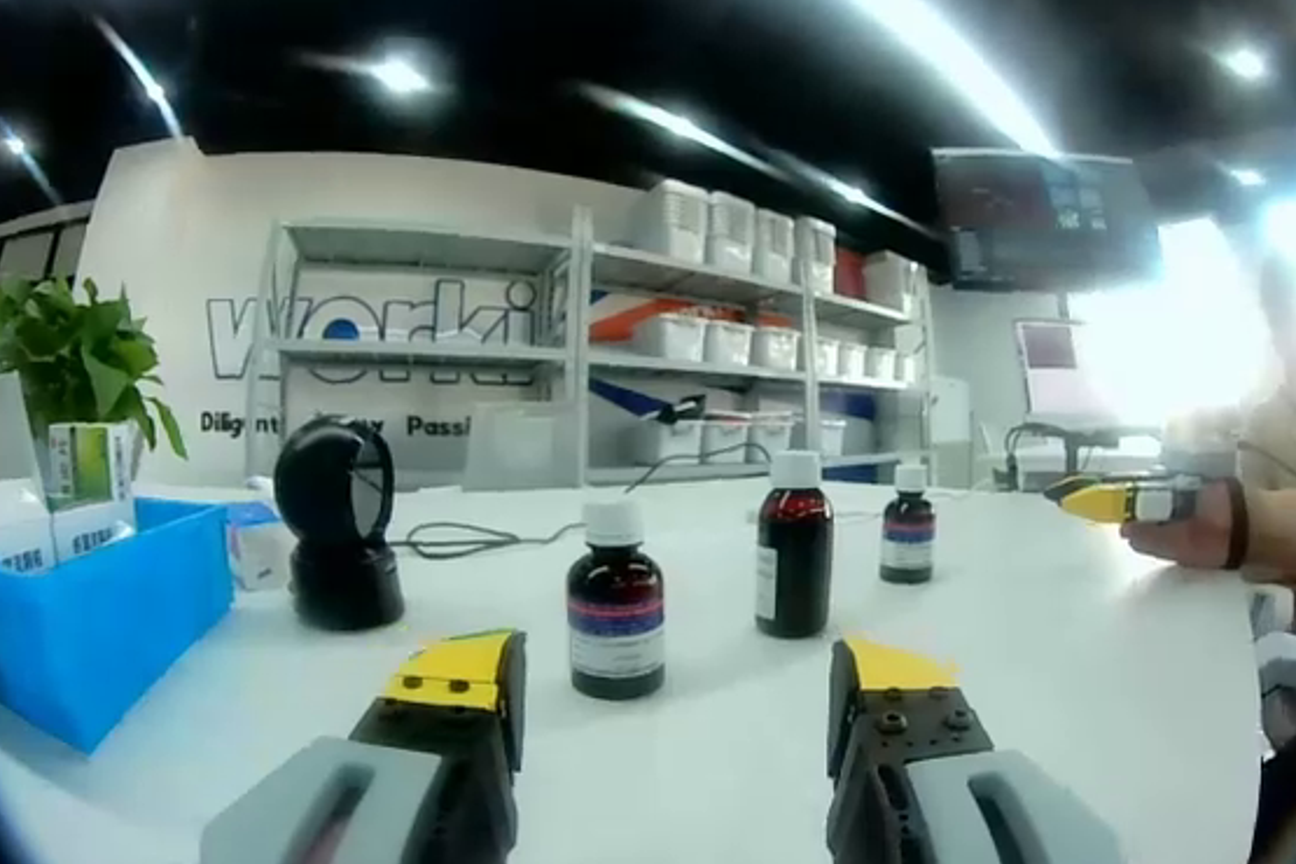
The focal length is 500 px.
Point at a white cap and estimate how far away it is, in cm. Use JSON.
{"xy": [612, 524], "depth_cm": 23.4}
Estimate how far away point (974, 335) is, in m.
4.009
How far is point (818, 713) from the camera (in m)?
0.213
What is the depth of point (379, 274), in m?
2.096
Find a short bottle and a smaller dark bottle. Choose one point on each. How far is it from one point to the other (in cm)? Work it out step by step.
Short bottle: pixel (909, 528), depth: about 38.4 cm
Smaller dark bottle: pixel (617, 664), depth: about 22.8 cm
Difference in the image plane: about 23.5 cm
Depth difference = 38.4 - 22.8 = 15.6 cm
Distance = sqrt(difference in the image plane^2 + depth difference^2) = sqrt(23.5^2 + 15.6^2) = 28.2 cm
